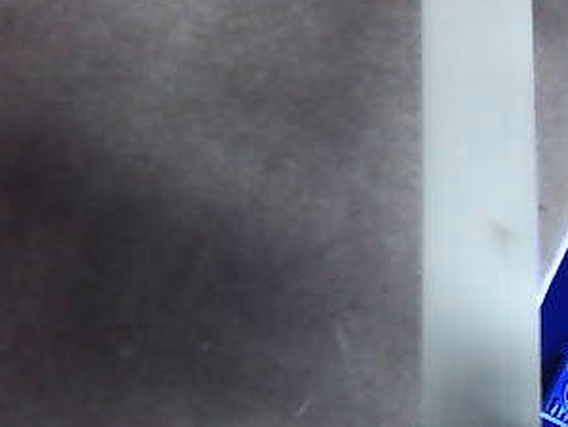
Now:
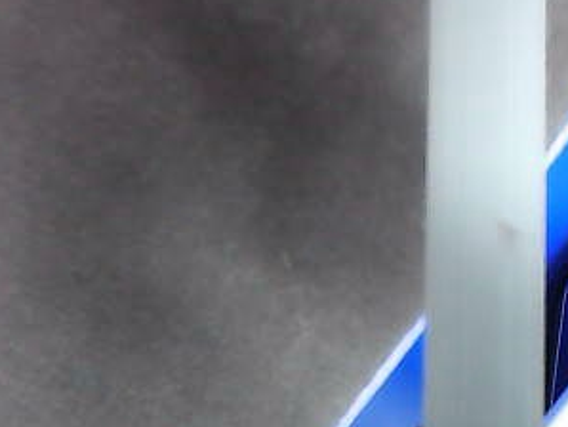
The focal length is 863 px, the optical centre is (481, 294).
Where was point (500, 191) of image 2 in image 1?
moved
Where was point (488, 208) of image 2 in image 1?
moved
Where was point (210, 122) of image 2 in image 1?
out of view
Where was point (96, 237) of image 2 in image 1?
out of view
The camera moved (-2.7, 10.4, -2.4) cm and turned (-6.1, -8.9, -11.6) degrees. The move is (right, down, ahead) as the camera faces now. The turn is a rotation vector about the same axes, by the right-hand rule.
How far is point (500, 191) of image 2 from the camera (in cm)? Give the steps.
Match in image 1: it moved, so can't triangulate
Depth by eye ≈ 11.4 cm
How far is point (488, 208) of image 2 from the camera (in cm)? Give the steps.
Match in image 1: it moved, so can't triangulate
Depth by eye ≈ 11.3 cm
